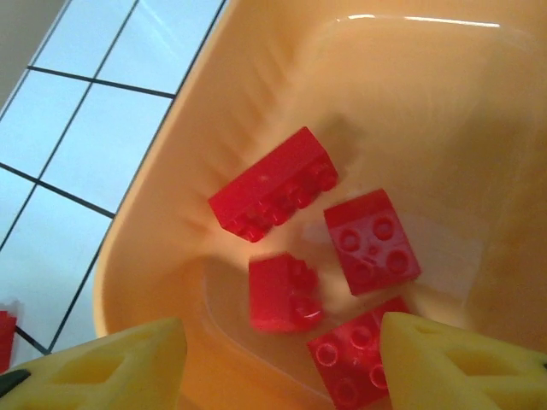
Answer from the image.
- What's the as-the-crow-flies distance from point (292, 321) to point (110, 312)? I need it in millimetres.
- 77 millimetres
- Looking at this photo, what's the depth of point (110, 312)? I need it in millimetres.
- 140 millimetres
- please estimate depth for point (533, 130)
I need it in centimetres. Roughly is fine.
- 16 centimetres
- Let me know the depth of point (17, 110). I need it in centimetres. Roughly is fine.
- 32 centimetres
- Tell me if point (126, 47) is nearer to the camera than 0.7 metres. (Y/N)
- Y
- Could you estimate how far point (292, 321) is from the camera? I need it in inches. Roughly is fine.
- 6 inches
